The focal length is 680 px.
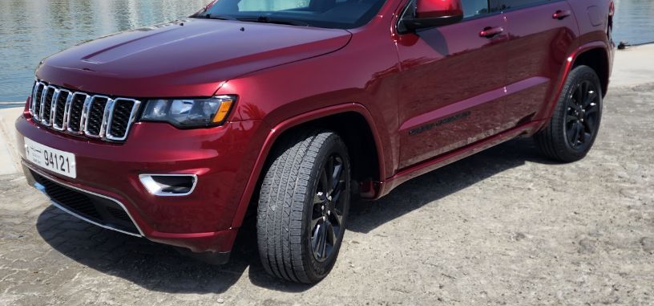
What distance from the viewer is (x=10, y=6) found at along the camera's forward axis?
41578 mm

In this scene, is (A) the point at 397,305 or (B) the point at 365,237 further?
(B) the point at 365,237

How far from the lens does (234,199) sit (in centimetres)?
295

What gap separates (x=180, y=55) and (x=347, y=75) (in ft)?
2.54

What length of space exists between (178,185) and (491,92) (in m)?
2.19

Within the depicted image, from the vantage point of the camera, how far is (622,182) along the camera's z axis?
190 inches

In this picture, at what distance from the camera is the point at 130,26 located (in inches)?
1023

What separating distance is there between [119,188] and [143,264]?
84 centimetres

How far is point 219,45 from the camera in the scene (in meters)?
3.20

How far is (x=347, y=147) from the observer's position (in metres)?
3.59

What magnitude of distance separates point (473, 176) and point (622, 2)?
138 feet

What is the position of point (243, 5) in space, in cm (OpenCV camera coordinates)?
(-52, -92, 422)

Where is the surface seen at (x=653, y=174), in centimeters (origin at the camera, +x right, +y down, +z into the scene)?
(242, 16, 498)

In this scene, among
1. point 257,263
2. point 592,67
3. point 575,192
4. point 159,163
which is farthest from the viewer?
point 592,67

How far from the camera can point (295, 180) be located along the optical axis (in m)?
3.04

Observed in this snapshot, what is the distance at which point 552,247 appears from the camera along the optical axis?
373 cm

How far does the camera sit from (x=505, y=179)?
4914mm

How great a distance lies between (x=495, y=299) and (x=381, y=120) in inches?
40.2

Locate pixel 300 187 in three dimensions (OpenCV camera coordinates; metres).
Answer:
(-0.11, 0.15, 3.04)

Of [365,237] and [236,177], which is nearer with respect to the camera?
[236,177]

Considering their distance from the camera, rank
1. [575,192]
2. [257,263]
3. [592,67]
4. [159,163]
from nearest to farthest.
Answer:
[159,163] → [257,263] → [575,192] → [592,67]

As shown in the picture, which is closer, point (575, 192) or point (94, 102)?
point (94, 102)

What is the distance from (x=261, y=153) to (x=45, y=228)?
1898 mm
